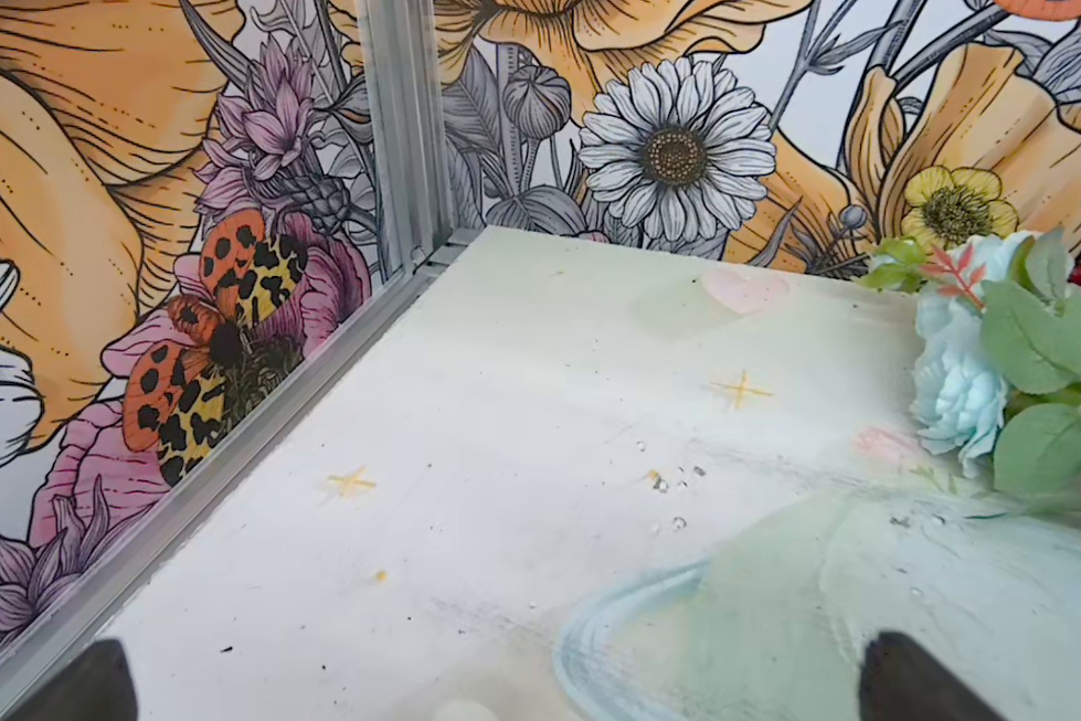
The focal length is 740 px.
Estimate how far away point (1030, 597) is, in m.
0.266
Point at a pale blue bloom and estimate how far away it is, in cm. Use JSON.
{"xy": [961, 392], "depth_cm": 29.8}
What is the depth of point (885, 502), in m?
0.306
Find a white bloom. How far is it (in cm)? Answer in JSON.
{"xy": [674, 130], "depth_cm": 46.6}
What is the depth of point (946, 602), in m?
0.266
